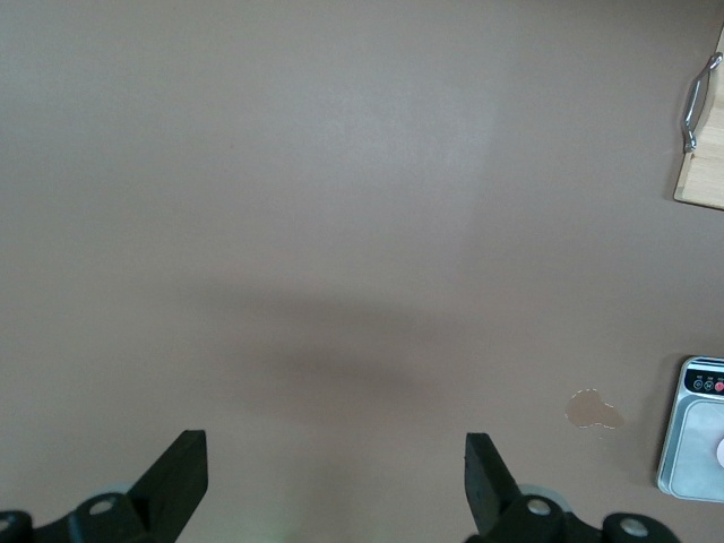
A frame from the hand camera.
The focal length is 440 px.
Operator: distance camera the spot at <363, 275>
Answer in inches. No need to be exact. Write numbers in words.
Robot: twenty-three inches
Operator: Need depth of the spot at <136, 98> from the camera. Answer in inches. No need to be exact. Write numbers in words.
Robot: twenty-one inches
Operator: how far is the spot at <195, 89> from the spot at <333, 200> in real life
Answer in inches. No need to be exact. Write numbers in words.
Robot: nine inches
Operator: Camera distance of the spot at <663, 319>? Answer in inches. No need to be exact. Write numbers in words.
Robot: twenty-three inches
